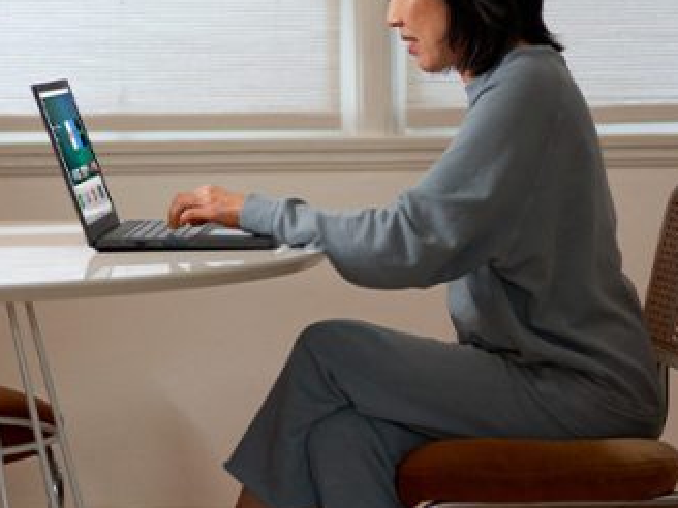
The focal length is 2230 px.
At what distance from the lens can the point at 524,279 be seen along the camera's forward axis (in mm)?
2691

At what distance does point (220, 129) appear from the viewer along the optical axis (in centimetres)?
417

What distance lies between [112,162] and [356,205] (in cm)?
46

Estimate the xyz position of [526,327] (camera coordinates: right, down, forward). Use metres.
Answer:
(0.23, 0.09, 2.73)

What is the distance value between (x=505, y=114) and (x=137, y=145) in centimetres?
158

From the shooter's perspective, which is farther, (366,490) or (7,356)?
(7,356)

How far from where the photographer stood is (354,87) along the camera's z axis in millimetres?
4155

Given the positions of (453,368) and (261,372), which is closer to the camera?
(453,368)

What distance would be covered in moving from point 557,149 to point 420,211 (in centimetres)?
20

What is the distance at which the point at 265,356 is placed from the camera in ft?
13.7

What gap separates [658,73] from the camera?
4160mm

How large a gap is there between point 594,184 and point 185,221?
548mm

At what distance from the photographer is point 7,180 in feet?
13.7

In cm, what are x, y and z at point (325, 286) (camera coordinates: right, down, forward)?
(-2, 6, 419)

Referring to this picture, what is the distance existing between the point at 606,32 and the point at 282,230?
1.56m

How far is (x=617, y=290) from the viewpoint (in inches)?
108

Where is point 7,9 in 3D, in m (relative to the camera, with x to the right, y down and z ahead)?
(-0.61, -0.45, 4.14)

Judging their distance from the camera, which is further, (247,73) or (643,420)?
(247,73)

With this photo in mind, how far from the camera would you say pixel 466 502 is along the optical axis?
2560mm

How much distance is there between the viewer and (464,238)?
2.63 meters

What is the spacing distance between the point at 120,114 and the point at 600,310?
1.66 metres
